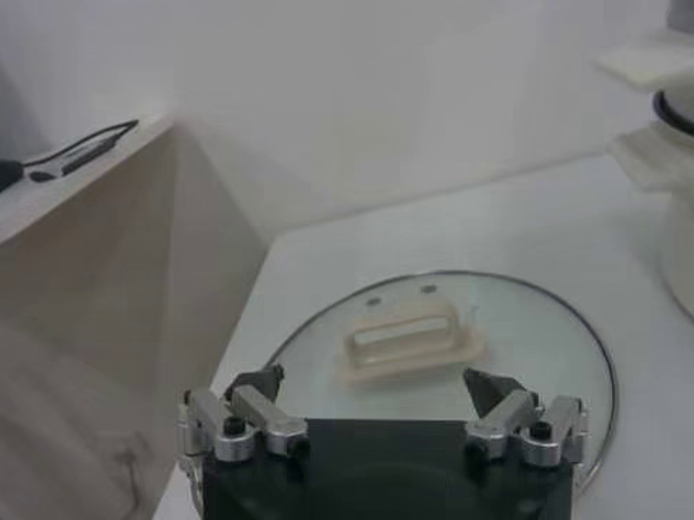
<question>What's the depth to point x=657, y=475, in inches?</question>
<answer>10.2 inches</answer>
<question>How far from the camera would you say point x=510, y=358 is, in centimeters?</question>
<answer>36.1 centimeters</answer>
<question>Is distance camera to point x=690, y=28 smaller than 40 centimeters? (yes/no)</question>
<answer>yes</answer>
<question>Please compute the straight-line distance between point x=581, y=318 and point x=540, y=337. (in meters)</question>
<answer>0.036 meters</answer>
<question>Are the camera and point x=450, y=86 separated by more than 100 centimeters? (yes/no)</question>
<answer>no</answer>
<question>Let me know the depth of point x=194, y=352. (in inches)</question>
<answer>33.8 inches</answer>
